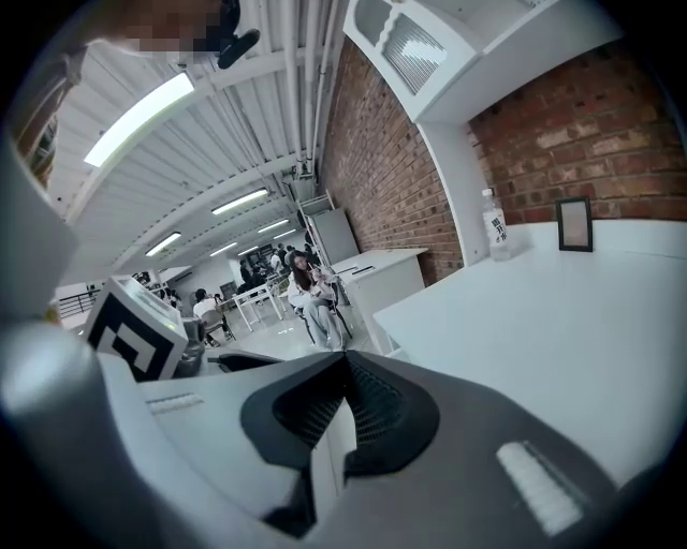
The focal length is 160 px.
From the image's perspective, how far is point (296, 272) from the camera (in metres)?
1.621

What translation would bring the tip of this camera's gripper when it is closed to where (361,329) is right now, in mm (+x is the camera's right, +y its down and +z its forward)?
(168, 556, 1569)

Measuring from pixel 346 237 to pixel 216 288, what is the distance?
11.077 ft

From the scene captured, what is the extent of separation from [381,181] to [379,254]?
63.0cm

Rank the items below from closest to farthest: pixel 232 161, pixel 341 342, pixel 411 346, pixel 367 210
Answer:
1. pixel 411 346
2. pixel 341 342
3. pixel 367 210
4. pixel 232 161

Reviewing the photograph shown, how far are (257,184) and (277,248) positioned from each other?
4.868ft

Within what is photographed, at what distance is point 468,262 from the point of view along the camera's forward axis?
0.447m

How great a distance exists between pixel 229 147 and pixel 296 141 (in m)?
0.992

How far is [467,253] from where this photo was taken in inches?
17.45

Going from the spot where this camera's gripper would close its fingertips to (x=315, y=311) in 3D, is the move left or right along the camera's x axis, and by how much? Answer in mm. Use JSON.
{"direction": "left", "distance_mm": 254}

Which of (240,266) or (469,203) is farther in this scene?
(240,266)

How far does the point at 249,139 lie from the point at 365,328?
2.857 meters

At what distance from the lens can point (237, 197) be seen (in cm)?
246.5

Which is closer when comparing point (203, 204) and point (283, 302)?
point (203, 204)

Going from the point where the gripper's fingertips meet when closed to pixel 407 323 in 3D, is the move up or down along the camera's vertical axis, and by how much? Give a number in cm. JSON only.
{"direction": "down", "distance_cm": 5.4}

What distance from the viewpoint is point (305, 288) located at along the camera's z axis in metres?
1.661

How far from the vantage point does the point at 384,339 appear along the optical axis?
103.6 centimetres

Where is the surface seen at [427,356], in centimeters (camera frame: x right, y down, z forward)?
(12.5, 12.9, 21.8)

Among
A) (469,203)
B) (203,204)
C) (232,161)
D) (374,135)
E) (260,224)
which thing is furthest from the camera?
(260,224)

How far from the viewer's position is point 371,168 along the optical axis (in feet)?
4.018

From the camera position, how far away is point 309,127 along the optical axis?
4.843ft

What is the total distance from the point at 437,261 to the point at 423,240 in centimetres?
16.9

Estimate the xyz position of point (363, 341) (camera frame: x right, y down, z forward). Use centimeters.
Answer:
(16.2, 65.1, 146.1)

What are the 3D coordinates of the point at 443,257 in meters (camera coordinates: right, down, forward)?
(0.603, -0.094, 0.910)

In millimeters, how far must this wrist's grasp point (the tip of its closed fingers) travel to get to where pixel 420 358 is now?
185

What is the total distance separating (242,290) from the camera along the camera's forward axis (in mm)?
2813

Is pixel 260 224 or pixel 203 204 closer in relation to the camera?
pixel 203 204
